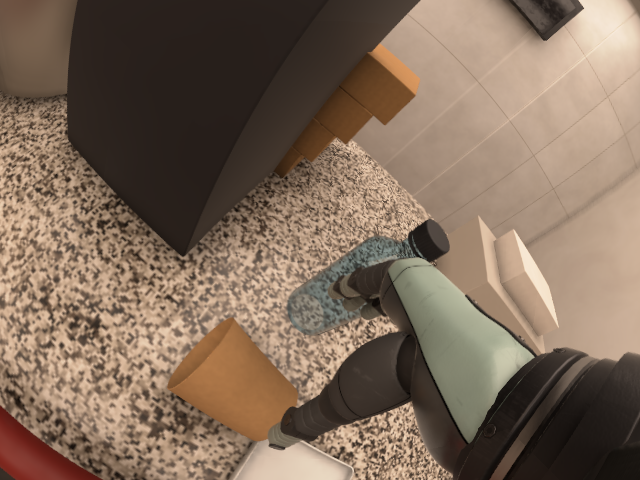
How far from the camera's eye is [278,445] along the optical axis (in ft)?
0.423

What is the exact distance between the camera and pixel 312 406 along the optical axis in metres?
0.117

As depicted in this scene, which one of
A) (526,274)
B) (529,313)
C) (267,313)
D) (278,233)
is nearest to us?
(267,313)

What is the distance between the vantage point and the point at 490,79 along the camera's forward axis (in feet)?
4.023

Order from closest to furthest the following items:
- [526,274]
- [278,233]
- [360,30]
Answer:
[360,30] < [278,233] < [526,274]

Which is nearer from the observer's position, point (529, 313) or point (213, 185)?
point (213, 185)

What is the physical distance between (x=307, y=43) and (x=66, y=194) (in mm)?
306

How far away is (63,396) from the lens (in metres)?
0.143

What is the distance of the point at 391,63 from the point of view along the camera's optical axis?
1.115 ft

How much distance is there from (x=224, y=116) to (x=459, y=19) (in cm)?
169.8

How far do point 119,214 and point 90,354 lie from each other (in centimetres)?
15.7

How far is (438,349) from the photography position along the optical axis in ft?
0.246

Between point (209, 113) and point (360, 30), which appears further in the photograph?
point (360, 30)

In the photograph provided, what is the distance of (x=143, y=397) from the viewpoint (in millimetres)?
192

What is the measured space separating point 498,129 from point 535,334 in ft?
4.578

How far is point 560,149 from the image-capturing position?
125.7 cm

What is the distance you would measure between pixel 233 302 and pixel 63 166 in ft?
0.914

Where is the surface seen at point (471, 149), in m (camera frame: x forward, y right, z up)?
(1.541, 0.968, 0.578)

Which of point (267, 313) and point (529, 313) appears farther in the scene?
point (529, 313)

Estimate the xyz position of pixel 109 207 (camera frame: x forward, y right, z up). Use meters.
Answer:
(0.255, -0.241, 0.037)

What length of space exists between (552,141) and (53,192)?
2.139m

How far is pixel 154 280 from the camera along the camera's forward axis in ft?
0.837

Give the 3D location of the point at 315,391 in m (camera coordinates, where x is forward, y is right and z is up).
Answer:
(0.298, -0.005, -0.179)
